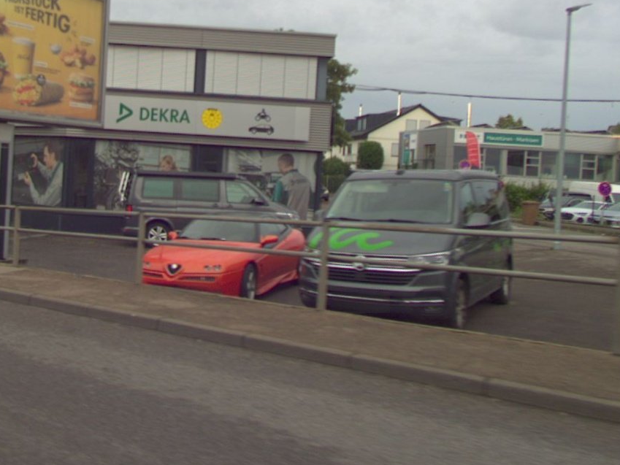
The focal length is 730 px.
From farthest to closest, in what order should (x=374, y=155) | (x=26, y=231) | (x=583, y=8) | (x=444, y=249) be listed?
(x=374, y=155) > (x=583, y=8) > (x=26, y=231) > (x=444, y=249)

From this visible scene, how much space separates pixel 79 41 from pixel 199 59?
8117 millimetres

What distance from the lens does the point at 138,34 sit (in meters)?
21.1

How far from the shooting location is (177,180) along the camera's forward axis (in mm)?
18498

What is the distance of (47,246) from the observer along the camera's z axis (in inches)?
724

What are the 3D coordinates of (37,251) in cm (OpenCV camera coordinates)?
(-653, 50, 1685)

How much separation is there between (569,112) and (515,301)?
964cm

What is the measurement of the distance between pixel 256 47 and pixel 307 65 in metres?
1.69

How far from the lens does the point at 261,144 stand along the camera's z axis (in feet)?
73.3

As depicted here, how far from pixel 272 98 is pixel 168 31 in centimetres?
374

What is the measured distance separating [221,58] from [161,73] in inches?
75.0

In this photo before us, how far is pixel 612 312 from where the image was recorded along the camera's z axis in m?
11.8

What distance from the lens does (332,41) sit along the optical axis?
22539mm

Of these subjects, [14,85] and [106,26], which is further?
[106,26]

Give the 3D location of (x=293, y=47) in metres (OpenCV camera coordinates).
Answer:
(-0.48, -5.48, 22.32)

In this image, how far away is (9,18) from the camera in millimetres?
12332

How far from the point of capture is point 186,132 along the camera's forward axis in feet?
70.9

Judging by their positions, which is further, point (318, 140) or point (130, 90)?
point (318, 140)

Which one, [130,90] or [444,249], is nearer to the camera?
[444,249]

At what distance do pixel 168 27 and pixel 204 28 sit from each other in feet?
3.52

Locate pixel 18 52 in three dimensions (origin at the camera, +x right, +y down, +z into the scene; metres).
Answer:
(-5.33, -3.23, 12.58)

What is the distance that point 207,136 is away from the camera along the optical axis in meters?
21.7

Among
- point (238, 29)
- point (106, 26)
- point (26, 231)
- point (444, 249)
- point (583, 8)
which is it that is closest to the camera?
point (444, 249)
